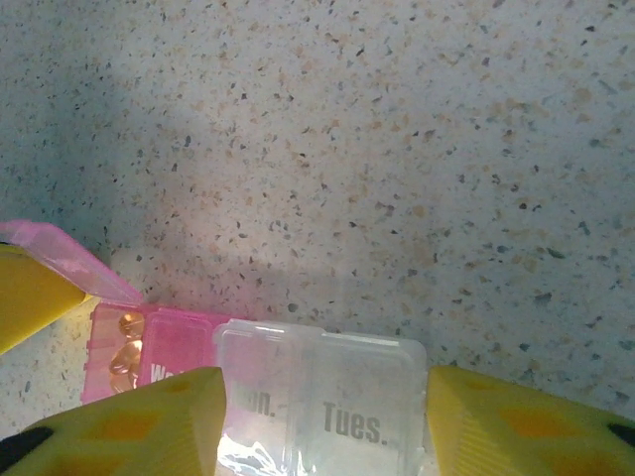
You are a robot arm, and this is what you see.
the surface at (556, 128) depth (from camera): 100 mm
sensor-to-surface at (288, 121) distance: 135 mm
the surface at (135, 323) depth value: 128 mm
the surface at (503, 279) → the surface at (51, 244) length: 128 mm
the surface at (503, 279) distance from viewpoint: 101 mm
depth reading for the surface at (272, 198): 134 mm
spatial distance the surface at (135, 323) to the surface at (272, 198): 62 mm
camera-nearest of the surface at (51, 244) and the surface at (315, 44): the surface at (51, 244)
